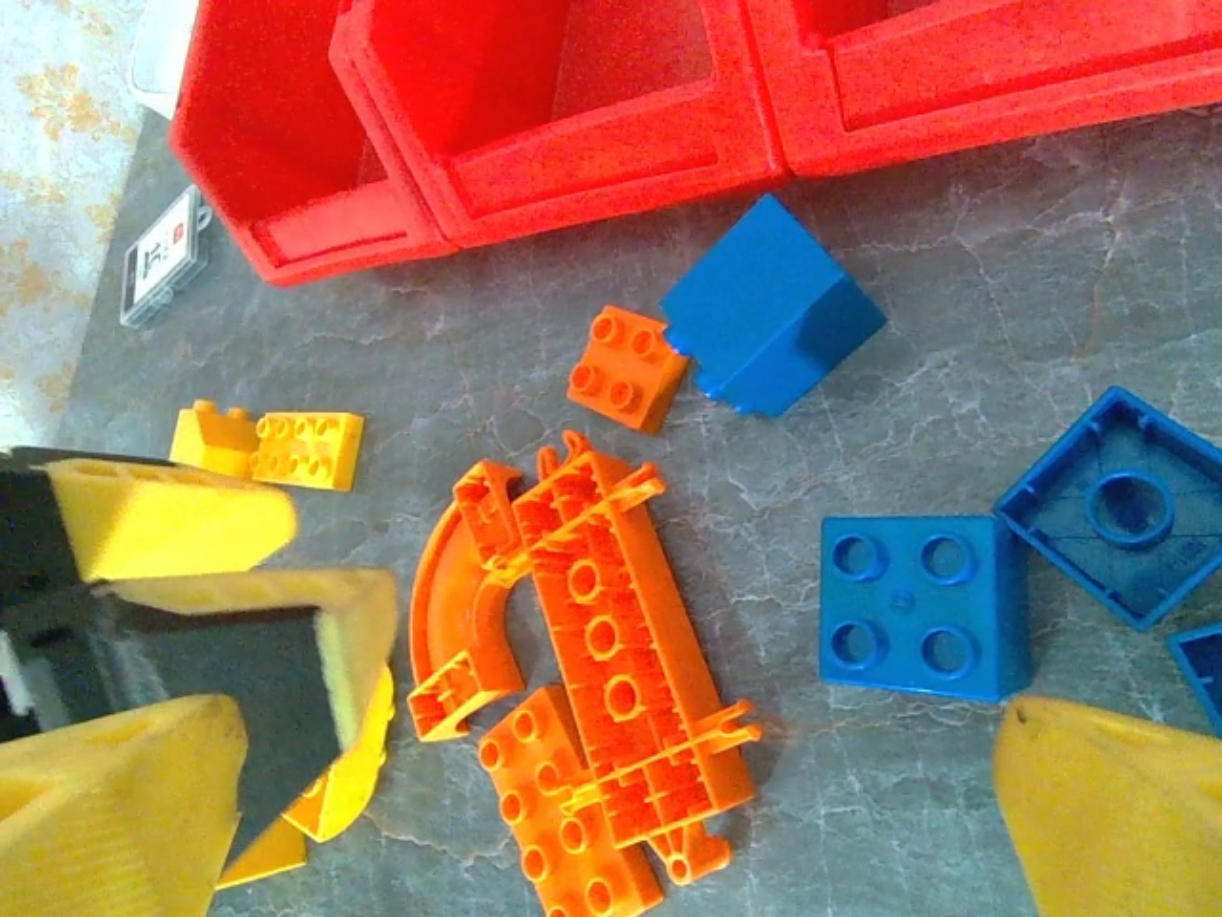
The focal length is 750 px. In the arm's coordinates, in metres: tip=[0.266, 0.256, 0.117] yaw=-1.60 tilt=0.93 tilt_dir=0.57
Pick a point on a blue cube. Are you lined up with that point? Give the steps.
Blue cube: at (774, 308)
Spot straight below the gripper: (887, 697)
Gap right in the picture ≈ -0.007 m
Gap up in the picture ≈ 0.086 m
Picture right, in the arm's axes = (cos(yaw), sin(yaw)) = (cos(-1.60), sin(-1.60)) = (-0.029, -1.000)
Picture up, in the arm's axes = (-sin(yaw), cos(yaw)) = (1.000, -0.029)
Move = gap right * picture right + gap up * picture up = -0.007 * (-0.029, -1.000) + 0.086 * (1.000, -0.029) = (0.086, 0.005) m
Goal = tip + move = (0.266, 0.256) + (0.086, 0.005) = (0.352, 0.261) m
Distance to move = sqrt(0.086^2 + 0.005^2) = 0.086 m
Lined up (within 0.02 m)? 0.086 >= 0.02, so no
